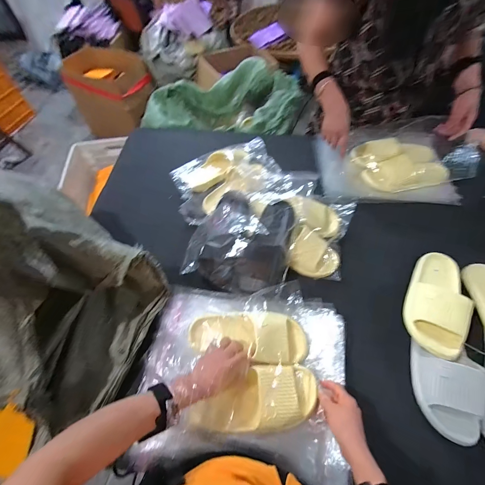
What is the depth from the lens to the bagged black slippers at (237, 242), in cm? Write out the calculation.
Edge pixels: (186, 249), (287, 269)
Real span across the view ≈ 26.3 cm
Span in the image = √((287 - 186)² + (269 - 249)²) = 103 px
Focal length ≈ 250 px
Distance = focal length × real span / span in the image = 250 × 26.3 / 103 = 63.8 cm
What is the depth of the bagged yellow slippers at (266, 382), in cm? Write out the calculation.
Edge pixels: (185, 410), (314, 410)
Real span across the view ≈ 25.0 cm
Span in the image = 314 - 185 = 129 px
Distance = focal length × real span / span in the image = 250 × 25.0 / 129 = 48.4 cm
